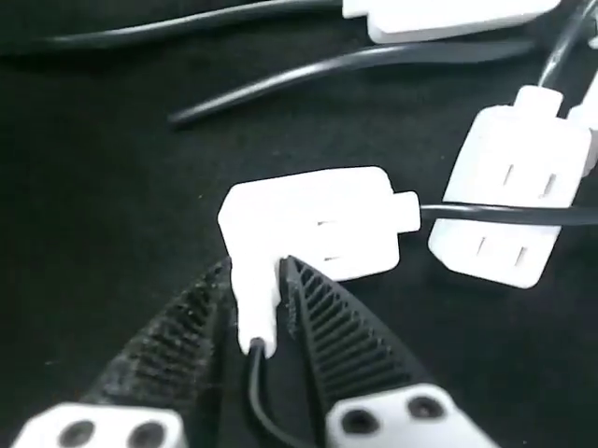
What is the distance between the camera and the point at (296, 23) in inches? That's 5.0 in.
At what distance from the camera does the point at (243, 81) appear in inches? I'd estimate 5.1 in.
Find the distance between the point at (571, 80) and the point at (450, 64). Answer in inches. About 1.5 in, straight-line.
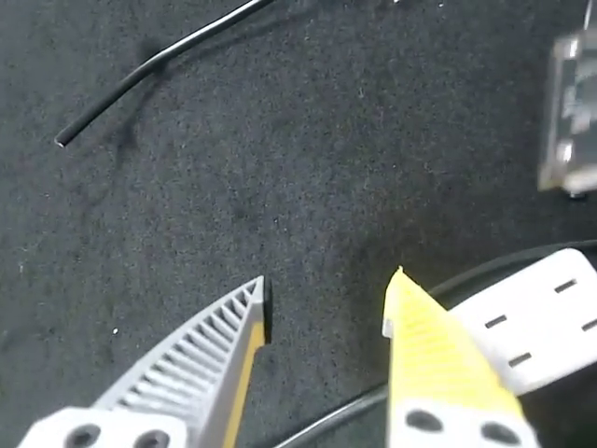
What is the distance between the camera and the point at (63, 80) in inches? That's 8.3 in.
At what distance from the camera does the point at (104, 278) appear in inches? I'd estimate 7.5 in.
Find the distance between the point at (321, 433) and the point at (104, 278). Answer in inches. About 4.5 in, straight-line.
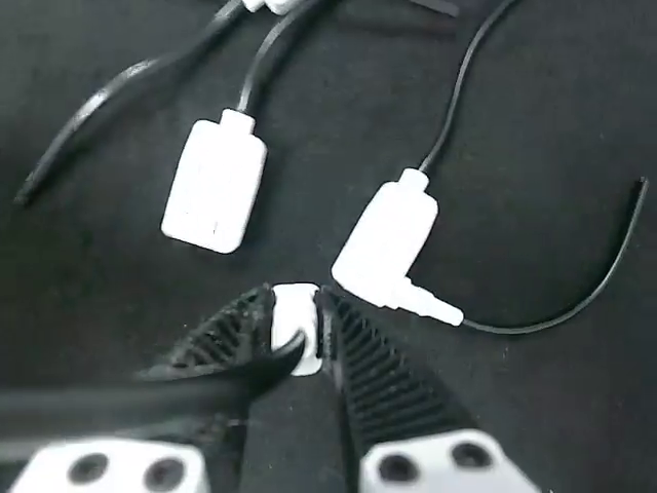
What is the distance between the camera and the point at (140, 66) in inches? That's 7.8 in.
At what distance from the camera does the point at (427, 204) appear in inches? I'd estimate 7.3 in.
Find the distance between the flat white block located at (217, 189) and the point at (140, 66). Answer in inches. About 2.6 in, straight-line.
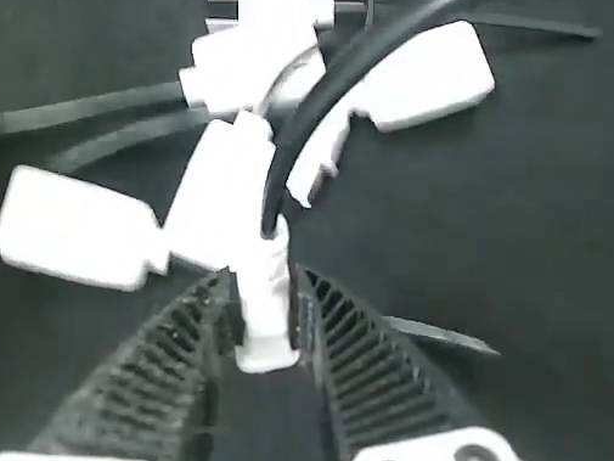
What is the distance between the camera and the point at (16, 265) in inches? That's 8.5 in.
At what distance from the camera does the point at (117, 66) appear in inches? I'd estimate 9.0 in.
Find the distance between the point at (159, 332) and the point at (16, 265). Answer in inches. About 5.5 in, straight-line.
